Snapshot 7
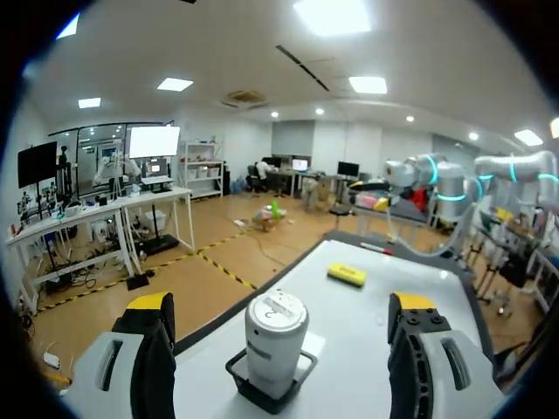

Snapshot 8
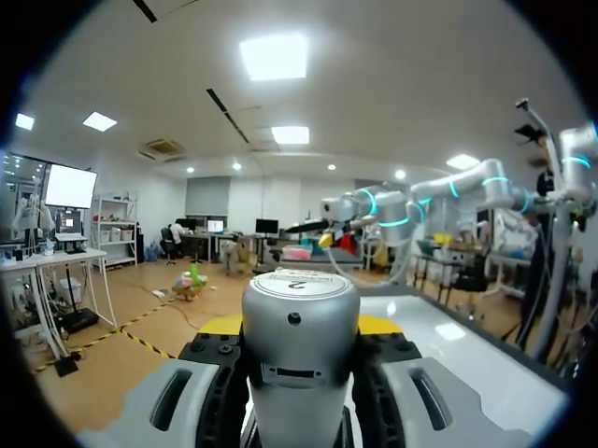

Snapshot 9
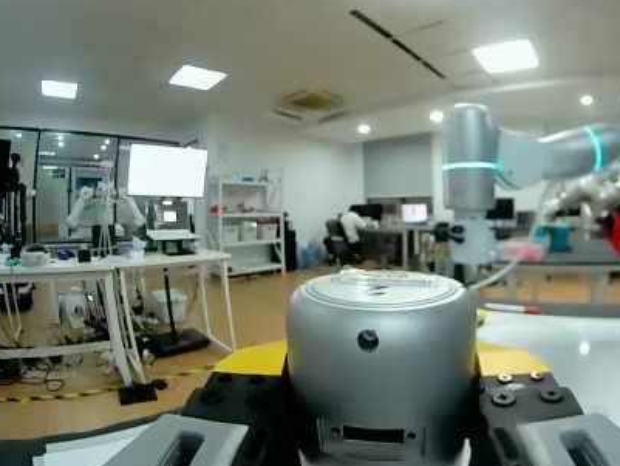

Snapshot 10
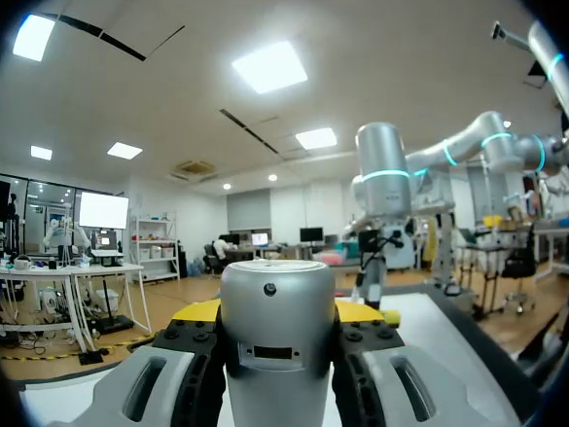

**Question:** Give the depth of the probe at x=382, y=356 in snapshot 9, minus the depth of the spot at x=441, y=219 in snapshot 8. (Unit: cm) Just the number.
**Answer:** -417

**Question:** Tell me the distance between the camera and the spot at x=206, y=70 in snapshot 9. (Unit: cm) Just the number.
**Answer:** 331

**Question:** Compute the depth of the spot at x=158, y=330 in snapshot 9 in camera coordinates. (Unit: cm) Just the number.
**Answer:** 251

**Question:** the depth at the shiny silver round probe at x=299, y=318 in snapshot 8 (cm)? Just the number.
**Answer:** 7

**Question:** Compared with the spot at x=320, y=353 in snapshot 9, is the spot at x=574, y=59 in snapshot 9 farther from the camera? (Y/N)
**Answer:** Y

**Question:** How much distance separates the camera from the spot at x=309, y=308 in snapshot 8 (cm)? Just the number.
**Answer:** 7

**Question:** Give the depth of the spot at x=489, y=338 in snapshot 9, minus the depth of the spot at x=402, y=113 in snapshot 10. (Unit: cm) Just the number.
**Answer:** -191

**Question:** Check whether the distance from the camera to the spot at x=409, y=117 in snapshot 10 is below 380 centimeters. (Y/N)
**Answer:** Y

